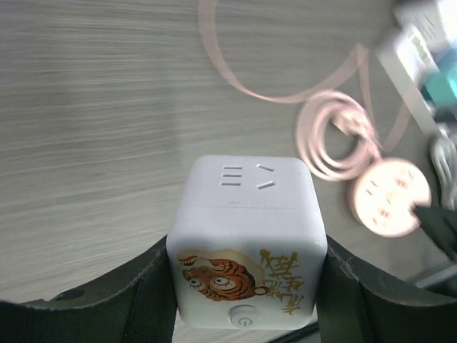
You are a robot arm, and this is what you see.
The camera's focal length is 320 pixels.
A gripper closing on the round pink socket at x=383, y=195 needs an opening of about 0.101 m.
